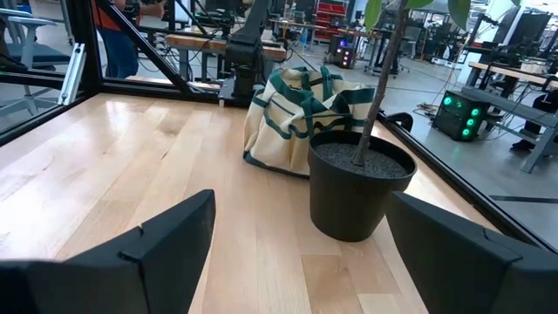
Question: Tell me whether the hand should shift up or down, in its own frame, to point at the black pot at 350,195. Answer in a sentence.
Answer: For pointing at the black pot at 350,195, the required vertical shift in the gripper's frame is down.

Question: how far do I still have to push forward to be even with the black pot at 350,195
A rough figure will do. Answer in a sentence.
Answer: Moving straight along its axis, the tool tip reaches the level of the black pot at 350,195 after 16 cm.

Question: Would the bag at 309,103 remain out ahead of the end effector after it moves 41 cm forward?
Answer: no

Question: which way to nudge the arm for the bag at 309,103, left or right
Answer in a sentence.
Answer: Relative to the gripper, the bag at 309,103 is on the right.

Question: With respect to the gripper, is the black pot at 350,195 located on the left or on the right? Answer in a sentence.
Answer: The lateral correction needed for the black pot at 350,195 is to the right.

